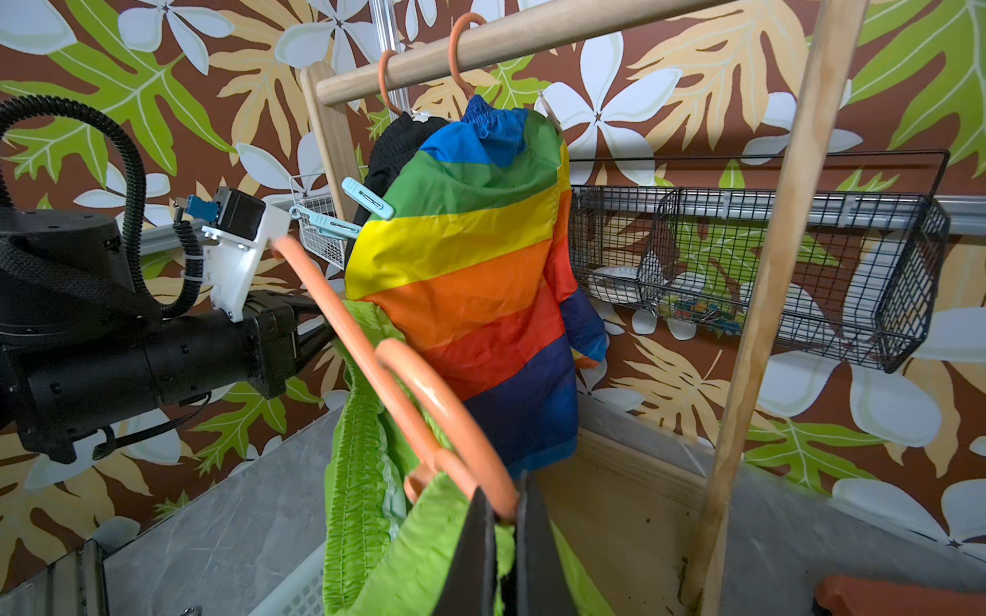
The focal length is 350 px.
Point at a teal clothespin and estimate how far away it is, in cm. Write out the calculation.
Location: (354, 189)
Endpoints: (342, 181), (392, 217)
Size in pixels = sqrt((392 - 342)**2 + (217 - 181)**2) = 62 px
True size ~ 4.5 cm
Distance = focal length * true size / size in pixels = 350 * 4.5 / 62 = 25.4 cm
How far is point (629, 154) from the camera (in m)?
0.52
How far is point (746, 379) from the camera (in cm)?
26.3
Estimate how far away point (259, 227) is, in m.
0.27
